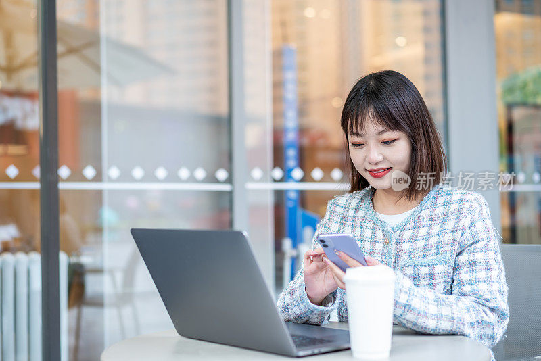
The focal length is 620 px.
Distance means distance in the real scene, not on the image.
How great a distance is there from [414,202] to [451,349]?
1.59 feet

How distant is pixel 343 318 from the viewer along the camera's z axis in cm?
154

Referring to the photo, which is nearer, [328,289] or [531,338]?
[328,289]

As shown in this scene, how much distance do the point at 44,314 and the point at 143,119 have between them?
1.12 meters

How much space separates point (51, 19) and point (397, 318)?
222cm

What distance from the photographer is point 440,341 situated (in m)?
1.21

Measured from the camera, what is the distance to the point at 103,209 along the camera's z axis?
10.3 ft

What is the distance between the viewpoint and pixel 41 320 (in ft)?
9.20

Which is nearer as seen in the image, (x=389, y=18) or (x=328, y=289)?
(x=328, y=289)

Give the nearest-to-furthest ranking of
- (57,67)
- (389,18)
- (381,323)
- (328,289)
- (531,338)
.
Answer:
1. (381,323)
2. (328,289)
3. (531,338)
4. (57,67)
5. (389,18)

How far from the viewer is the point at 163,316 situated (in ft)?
10.7

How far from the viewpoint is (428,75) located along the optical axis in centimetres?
400

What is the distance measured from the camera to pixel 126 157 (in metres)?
3.23

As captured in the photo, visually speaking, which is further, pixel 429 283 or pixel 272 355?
pixel 429 283

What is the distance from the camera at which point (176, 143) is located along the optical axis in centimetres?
337

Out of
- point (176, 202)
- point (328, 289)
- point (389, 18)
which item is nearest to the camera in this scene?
point (328, 289)

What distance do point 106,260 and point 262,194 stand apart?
0.94 metres

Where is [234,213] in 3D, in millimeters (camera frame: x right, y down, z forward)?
(-200, 182, 3418)

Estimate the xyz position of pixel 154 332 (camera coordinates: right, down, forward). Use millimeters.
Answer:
(-262, 345, 1396)

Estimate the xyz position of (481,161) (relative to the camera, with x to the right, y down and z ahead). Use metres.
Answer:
(1.34, -0.12, 3.91)

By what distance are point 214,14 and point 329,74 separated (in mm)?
837

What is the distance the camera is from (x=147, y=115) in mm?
3320

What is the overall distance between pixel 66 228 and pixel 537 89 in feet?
10.2
